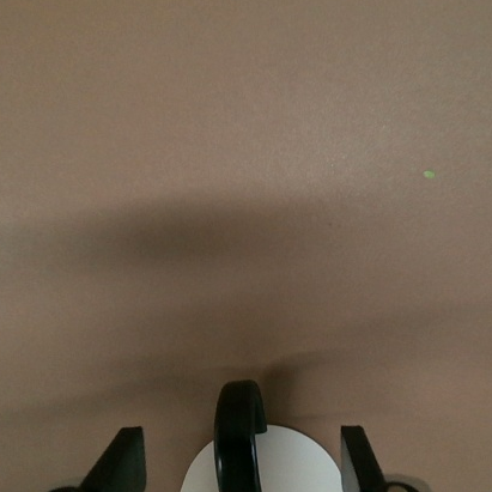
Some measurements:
tell me up or down in the wrist image to point at the mug at (299, 490) Down
By how much should the gripper move forward to bring its tips level with the mug at (299, 490)? A rough figure will do. 3 centimetres
Is the mug at (299, 490) to your left, gripper-wise? Nope
how far away is the black handle at (241, 448) from the camera in this shot
A rough figure will do. 18 centimetres
